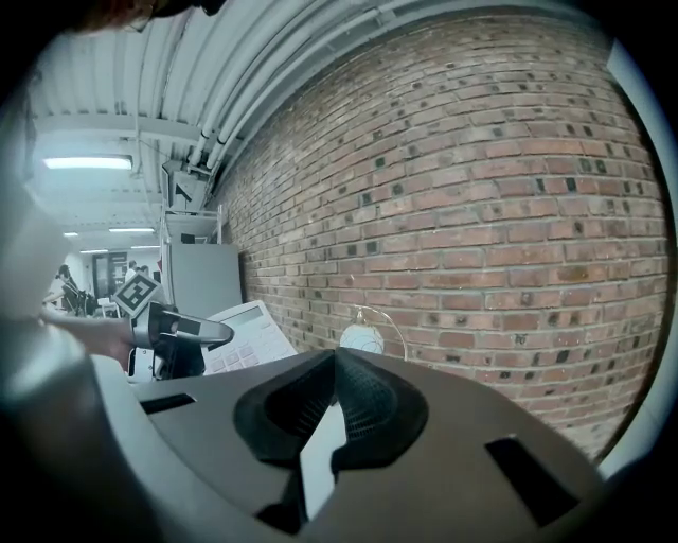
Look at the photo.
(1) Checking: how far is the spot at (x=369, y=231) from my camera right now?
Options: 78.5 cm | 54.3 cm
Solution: 54.3 cm
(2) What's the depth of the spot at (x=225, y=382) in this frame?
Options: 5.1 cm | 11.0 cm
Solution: 5.1 cm
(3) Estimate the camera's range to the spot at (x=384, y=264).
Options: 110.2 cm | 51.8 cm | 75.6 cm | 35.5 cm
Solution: 51.8 cm
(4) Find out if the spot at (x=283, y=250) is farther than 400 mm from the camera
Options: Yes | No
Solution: Yes
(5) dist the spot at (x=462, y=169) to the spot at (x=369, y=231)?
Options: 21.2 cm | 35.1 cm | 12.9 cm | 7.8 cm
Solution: 35.1 cm
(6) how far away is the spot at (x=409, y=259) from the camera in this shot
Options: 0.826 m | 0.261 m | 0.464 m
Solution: 0.464 m
